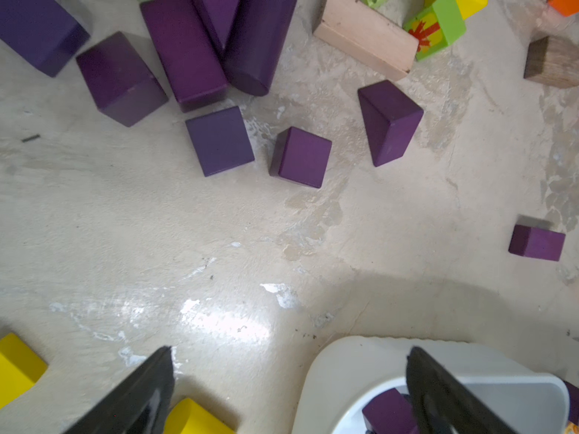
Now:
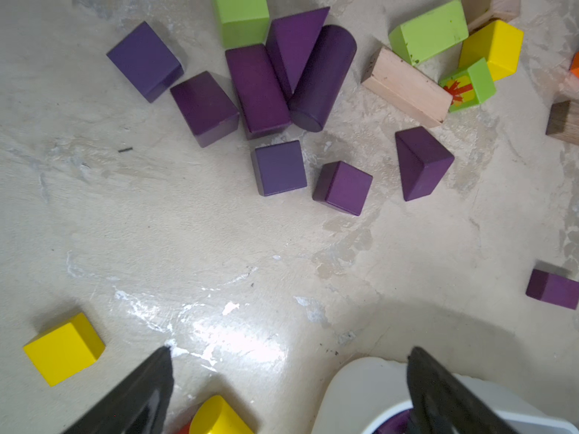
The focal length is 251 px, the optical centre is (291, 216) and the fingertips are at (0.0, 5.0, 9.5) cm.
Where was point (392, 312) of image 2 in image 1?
[371, 287]
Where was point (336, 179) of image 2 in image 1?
[289, 148]
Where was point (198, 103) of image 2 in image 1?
[106, 70]
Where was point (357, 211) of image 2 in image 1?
[316, 182]
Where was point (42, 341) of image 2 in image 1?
out of view
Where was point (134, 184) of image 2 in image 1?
[50, 179]
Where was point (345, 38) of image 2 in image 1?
out of view
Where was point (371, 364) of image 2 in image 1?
[352, 343]
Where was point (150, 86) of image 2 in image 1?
[42, 55]
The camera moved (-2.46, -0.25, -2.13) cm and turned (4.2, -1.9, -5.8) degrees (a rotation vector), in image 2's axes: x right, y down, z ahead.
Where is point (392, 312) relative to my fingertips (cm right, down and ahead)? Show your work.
In image 1: (371, 287)
Lens distortion: small
With the camera's turn undone = (371, 287) rotated by (-4.2, 1.9, 5.8) degrees = (374, 317)
Shift in x = 374 − 392 = -18 px
Pixels from centre = 374 − 291 = 83 px
Depth = (focal length × move right − pixels from centre × move ahead) ÷ shift = (251 × (-2.46) − 83 × (-2.13)) ÷ (-18) = (-617.46 − (-176.79)) ÷ (-18) = -440.67 ÷ (-18) = 24.5 cm
Right of the camera ≈ 9.9 cm
Down from the camera ≈ 8.8 cm
From the fingertips = (right, down, depth) − fingertips = (9.9, 8.8, 24.5) − (0.0, 5.0, 9.5) = (9.9, 3.8, 15.0) cm
Is that point where the fingertips would close? no
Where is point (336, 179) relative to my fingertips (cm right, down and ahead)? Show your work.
In image 1: (289, 148)
Lens distortion: small
With the camera's turn undone = (289, 148) rotated by (-4.2, 1.9, 5.8) degrees = (303, 168)
Shift in x = 303 − 336 = -33 px
Pixels from centre = 303 − 291 = 12 px
Depth = (focal length × move right − pixels from centre × move ahead) ÷ shift = (251 × (-2.46) − 12 × (-2.13)) ÷ (-33) = (-617.46 − (-25.56)) ÷ (-33) = -591.9 ÷ (-33) = 17.9 cm
Right of the camera = (x − centre x) × depth ÷ focal length = (336 − 291) × 17.9 ÷ 251 = 3.2 cm
Down from the camera = (y − centre y) × depth ÷ focal length = (179 − 216) × 17.9 ÷ 251 = -2.6 cm
From the fingertips = (right, down, depth) − fingertips = (3.2, -2.6, 17.9) − (0.0, 5.0, 9.5) = (3.2, -7.6, 8.4) cm
Is that point where the fingertips would close? no
